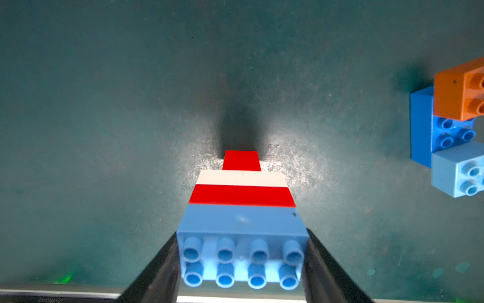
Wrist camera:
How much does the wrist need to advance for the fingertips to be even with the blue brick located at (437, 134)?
64 millimeters ahead.

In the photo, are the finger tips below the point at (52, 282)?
No.

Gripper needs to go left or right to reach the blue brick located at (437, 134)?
My answer: right.

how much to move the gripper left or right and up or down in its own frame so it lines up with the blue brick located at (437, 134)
It's 160 millimeters to the right and 35 millimeters up in the gripper's frame.

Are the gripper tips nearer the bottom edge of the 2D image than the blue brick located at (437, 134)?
Yes.

